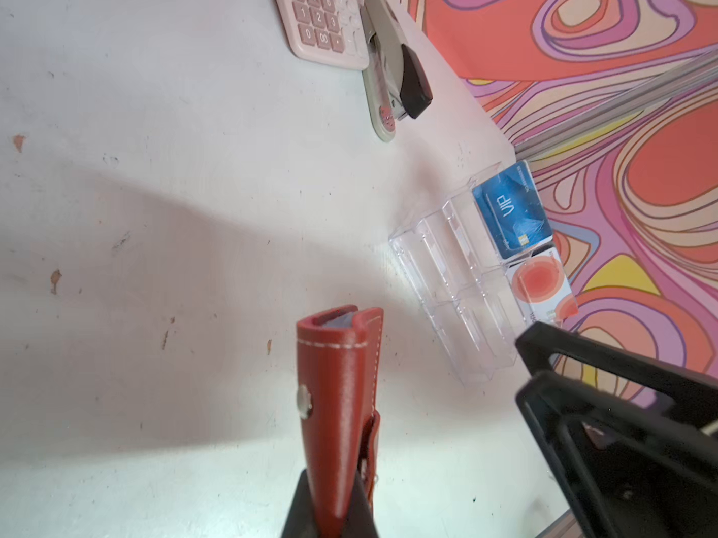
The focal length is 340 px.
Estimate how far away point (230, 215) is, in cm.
23.3
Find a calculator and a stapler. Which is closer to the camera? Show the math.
Calculator: pixel (324, 25), depth ≈ 32.0 cm
Stapler: pixel (395, 79), depth ≈ 36.2 cm
Depths: 32.0 < 36.2
Closer to the camera: calculator
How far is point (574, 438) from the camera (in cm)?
11.6
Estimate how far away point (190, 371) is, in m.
0.196
